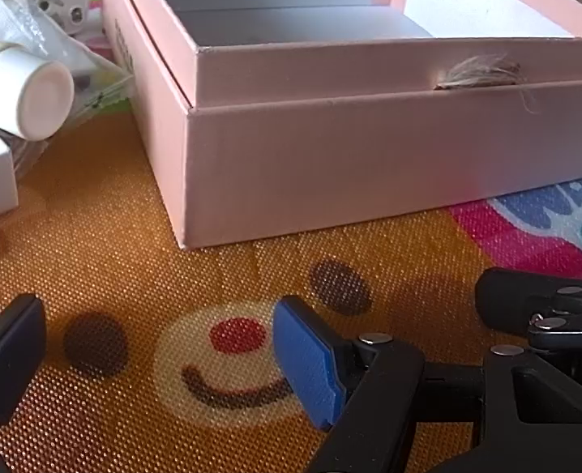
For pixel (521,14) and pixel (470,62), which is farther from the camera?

pixel (521,14)

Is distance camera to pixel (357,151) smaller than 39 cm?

yes

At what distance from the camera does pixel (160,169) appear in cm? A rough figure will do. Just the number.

21

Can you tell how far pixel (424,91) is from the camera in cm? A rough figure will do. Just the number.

19

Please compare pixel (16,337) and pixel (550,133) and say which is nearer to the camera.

pixel (16,337)

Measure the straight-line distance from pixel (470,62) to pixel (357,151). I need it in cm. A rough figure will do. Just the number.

5

